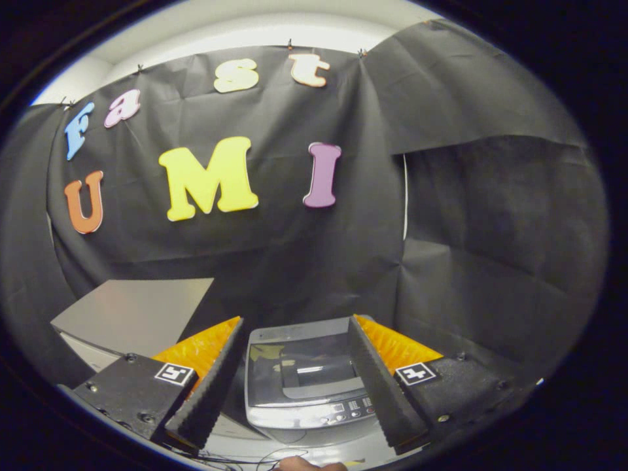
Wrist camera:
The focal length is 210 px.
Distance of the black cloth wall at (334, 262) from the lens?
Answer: roughly 92.6 cm
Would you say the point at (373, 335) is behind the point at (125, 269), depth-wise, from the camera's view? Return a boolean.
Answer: false
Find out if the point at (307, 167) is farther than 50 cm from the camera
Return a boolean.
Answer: true
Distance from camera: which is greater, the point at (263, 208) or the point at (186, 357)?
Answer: the point at (263, 208)
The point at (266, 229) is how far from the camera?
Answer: roughly 79.6 cm
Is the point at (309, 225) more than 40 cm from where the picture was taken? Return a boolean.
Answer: true
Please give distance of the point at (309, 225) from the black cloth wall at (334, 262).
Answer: roughly 22.8 cm
